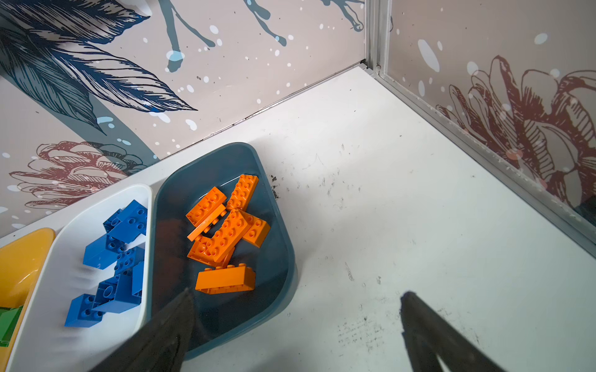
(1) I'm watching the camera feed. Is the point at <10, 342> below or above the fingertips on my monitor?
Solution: below
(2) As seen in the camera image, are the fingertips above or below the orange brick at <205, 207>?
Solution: below
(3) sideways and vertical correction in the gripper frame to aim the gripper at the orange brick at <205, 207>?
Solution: left: 14.8 cm / down: 10.3 cm
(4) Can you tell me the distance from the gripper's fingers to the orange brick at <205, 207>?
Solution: approximately 29.5 cm
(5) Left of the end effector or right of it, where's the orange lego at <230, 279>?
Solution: left
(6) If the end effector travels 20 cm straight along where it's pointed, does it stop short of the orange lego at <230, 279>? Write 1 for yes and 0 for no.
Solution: 0
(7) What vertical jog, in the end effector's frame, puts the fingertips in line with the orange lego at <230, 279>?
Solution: down: 11.8 cm
